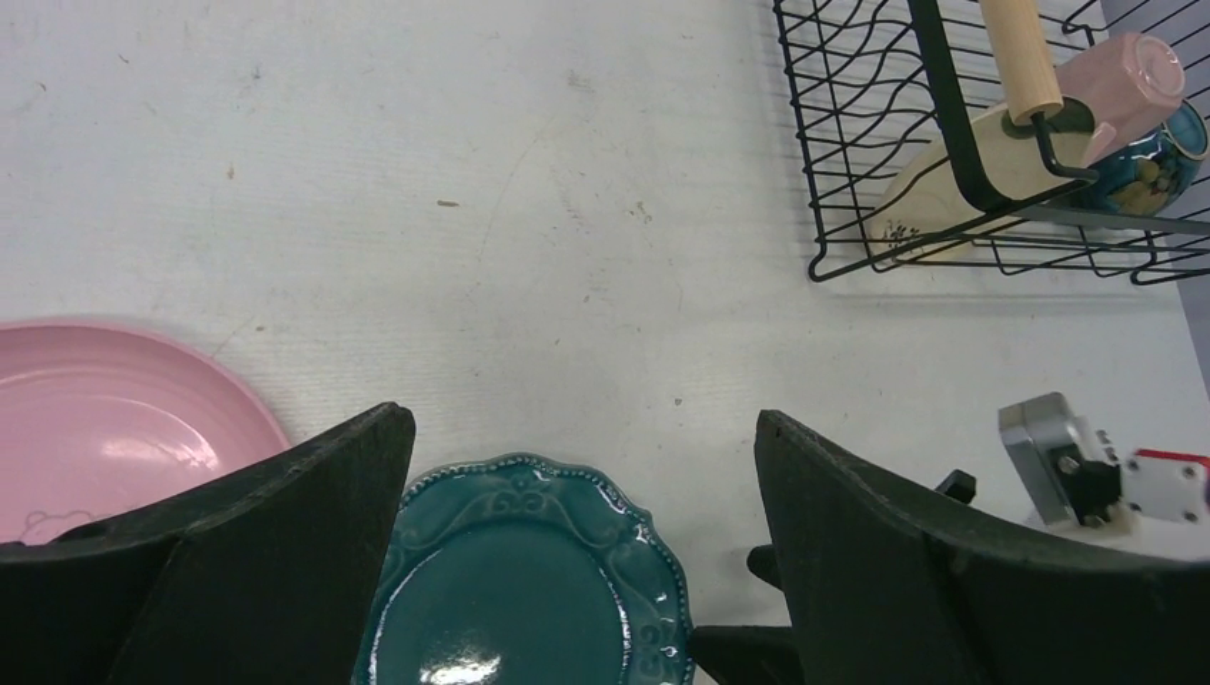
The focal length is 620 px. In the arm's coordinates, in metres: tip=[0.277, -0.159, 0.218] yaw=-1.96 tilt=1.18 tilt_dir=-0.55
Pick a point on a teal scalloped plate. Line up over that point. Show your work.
Teal scalloped plate: pixel (531, 595)
Going straight down, the gripper lands at: (465, 468)
Gap right in the image ≈ 0.043 m
Gap up in the image ≈ -0.065 m
Image right, in the arm's axes = (cos(yaw), sin(yaw)) = (cos(-1.96), sin(-1.96)) = (-0.379, -0.925)
Image up, in the arm's axes = (-sin(yaw), cos(yaw)) = (0.925, -0.379)
Move = gap right × image right + gap up × image up = 0.043 × (-0.379, -0.925) + (-0.065) × (0.925, -0.379) = (-0.076, -0.015) m
New position = tip + move = (0.277, -0.159) + (-0.076, -0.015) = (0.201, -0.174) m
Distance to move = √((-0.076)² + (-0.015)²) = 0.077 m
Lined up before the move (within 0.02 m)? 0.077 ≥ 0.02, so no
